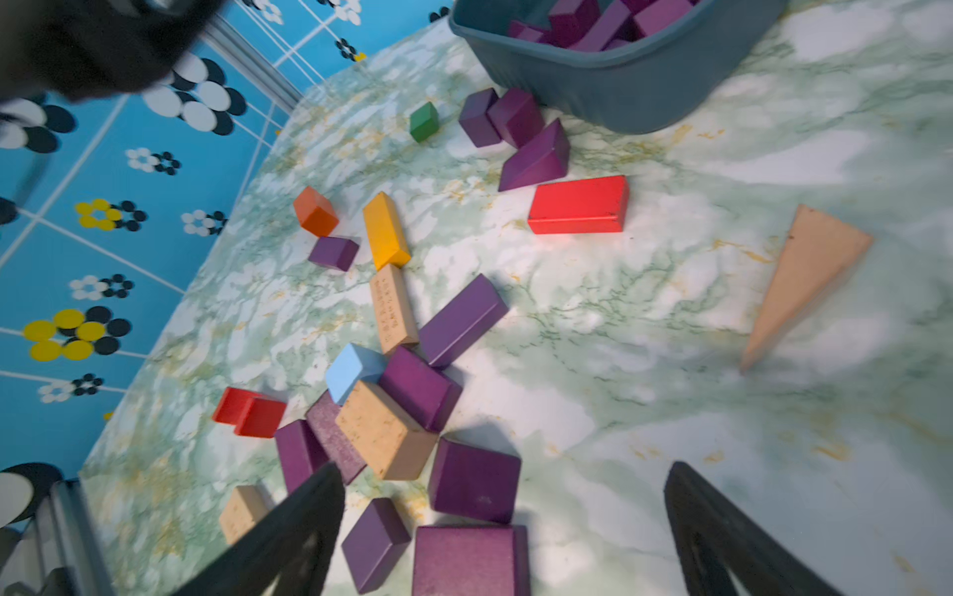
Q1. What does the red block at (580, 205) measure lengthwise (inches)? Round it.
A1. About 2 inches.

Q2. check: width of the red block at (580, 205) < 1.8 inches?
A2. Yep.

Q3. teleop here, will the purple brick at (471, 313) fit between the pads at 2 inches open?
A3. Yep.

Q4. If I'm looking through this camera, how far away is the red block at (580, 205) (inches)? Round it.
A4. About 8 inches.

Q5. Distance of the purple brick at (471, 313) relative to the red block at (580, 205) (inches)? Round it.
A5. About 4 inches.

